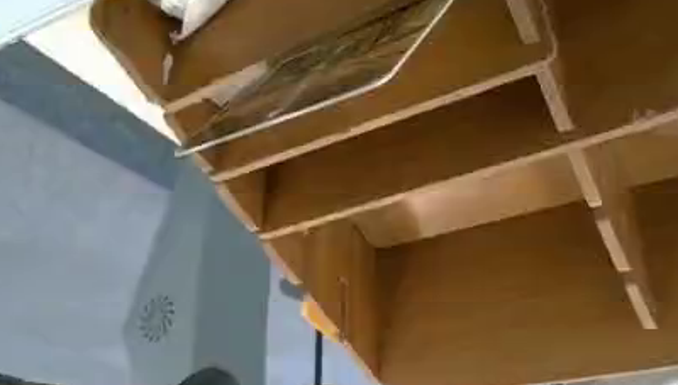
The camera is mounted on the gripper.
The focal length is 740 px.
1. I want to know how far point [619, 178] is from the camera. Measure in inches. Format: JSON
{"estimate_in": 9.2}
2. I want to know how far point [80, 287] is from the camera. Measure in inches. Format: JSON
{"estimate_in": 102.0}
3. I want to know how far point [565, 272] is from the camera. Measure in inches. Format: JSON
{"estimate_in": 9.8}
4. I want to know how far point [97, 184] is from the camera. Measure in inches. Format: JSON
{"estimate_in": 75.7}
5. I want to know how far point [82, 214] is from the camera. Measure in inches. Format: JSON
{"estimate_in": 82.1}
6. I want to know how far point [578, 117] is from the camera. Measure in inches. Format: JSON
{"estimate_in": 7.4}
